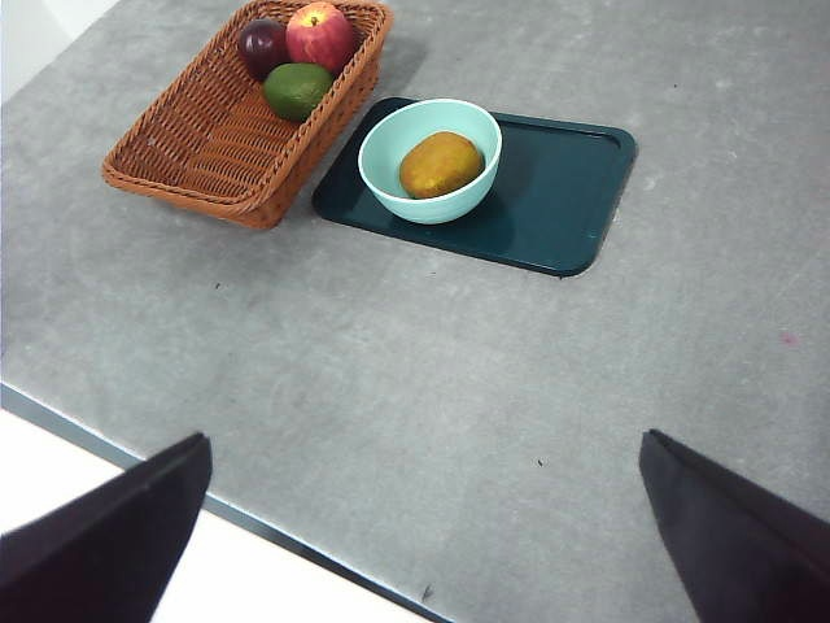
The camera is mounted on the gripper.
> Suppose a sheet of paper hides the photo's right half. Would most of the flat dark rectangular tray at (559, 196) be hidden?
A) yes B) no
A) yes
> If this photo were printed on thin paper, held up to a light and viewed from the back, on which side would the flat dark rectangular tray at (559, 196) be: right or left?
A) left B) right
A) left
